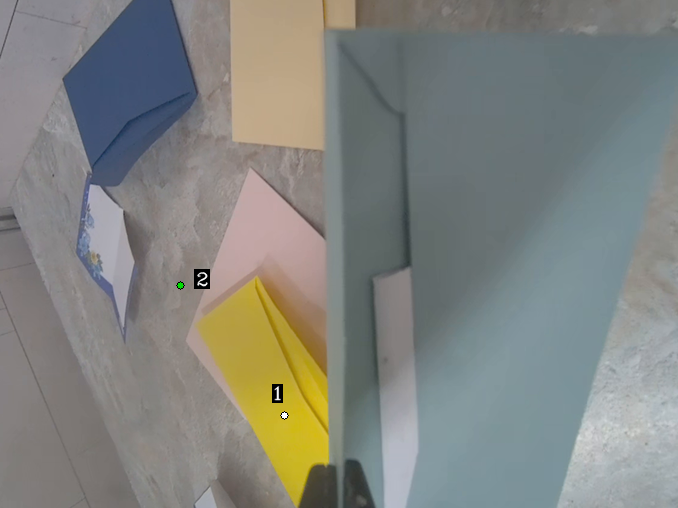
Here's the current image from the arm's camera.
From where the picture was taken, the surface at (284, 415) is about 0.400 meters away.
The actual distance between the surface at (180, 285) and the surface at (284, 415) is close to 0.182 meters.
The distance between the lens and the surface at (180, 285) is 0.461 meters.
